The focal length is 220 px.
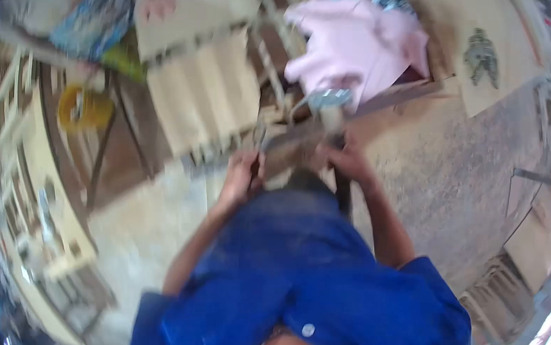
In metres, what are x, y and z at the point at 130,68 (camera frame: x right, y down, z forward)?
(-0.748, -0.530, 0.837)

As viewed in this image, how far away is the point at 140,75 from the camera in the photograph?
0.977 meters

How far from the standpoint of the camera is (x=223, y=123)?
629 millimetres

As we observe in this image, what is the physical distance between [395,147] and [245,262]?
1477mm

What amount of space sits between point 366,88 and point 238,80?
14.42 inches

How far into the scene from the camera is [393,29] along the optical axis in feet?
1.367

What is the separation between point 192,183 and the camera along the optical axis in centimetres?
131.4

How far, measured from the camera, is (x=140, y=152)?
1.234 metres

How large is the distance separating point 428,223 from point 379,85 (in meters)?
1.646

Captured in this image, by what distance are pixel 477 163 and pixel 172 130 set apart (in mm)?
2478

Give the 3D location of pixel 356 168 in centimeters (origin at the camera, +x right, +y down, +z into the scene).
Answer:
(15.2, -0.8, 38.7)

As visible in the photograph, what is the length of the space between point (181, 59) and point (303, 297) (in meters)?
0.708

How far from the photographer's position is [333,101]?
0.364 m

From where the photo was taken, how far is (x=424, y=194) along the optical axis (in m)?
1.460

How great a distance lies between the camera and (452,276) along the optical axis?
190.1 centimetres

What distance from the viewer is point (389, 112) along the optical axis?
1340 mm

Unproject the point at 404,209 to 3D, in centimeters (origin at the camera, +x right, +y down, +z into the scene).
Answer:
(101.4, 29.5, 148.0)
